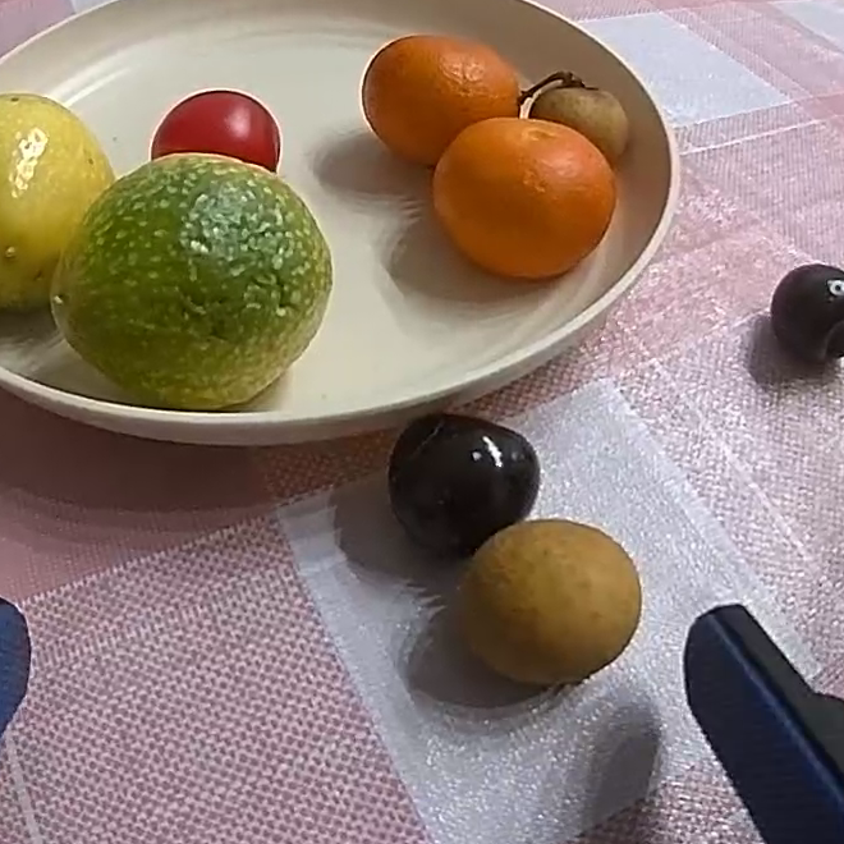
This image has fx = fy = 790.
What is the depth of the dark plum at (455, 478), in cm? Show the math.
Real size ~ 2.9 cm
Edge pixels: (397, 520), (518, 434)
Size in pixels = sqrt((518 - 397)**2 + (520 - 434)**2) = 148 px
Depth = focal length * real size / size in pixels = 790 * 2.9 / 148 = 15.5 cm
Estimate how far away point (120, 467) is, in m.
0.17
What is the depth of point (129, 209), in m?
0.14
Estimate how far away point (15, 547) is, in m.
0.16
